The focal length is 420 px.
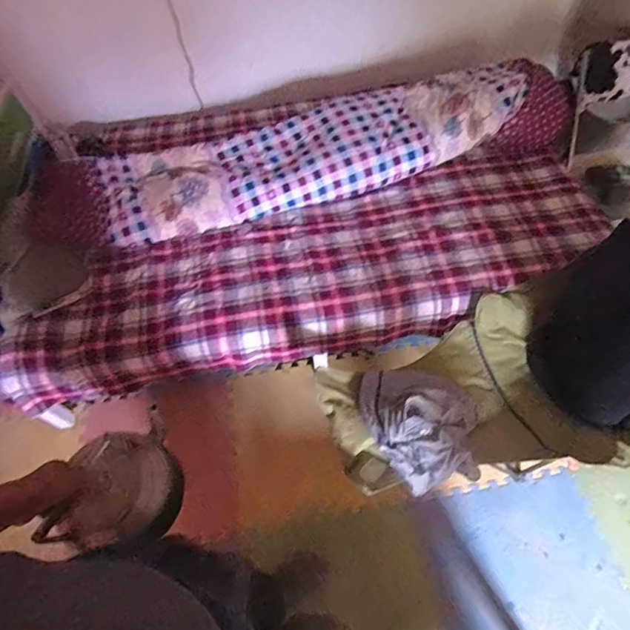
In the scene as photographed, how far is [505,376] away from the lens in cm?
119.9

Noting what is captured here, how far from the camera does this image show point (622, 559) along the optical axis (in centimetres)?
120.9

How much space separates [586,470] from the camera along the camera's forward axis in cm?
131.2

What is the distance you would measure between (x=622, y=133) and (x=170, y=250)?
73.13 inches

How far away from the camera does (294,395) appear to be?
164.3 cm

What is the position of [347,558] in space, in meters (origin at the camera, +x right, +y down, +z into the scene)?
(0.099, 0.728, 1.247)

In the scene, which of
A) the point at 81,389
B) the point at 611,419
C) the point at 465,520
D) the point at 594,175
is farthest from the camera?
the point at 594,175

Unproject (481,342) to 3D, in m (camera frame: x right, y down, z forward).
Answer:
(0.491, 0.080, 1.229)

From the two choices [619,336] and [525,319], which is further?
[525,319]

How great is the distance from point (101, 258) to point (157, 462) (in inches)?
29.34

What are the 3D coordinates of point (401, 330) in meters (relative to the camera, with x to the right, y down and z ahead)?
(0.267, 0.047, 1.287)

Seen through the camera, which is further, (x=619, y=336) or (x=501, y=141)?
(x=501, y=141)

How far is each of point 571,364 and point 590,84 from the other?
937 millimetres

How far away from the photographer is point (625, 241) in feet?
3.544

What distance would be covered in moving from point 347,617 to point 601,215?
1405mm

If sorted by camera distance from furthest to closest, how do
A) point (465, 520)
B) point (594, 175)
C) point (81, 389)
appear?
point (594, 175) > point (465, 520) > point (81, 389)

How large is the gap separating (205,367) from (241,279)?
0.293 m

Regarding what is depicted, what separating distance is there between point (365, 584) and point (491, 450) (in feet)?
1.860

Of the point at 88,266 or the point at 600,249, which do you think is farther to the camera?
the point at 88,266

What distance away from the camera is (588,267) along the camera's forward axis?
1.133 metres

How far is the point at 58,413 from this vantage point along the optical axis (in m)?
1.384

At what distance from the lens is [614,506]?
4.142 ft

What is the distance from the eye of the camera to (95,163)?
1.316 metres
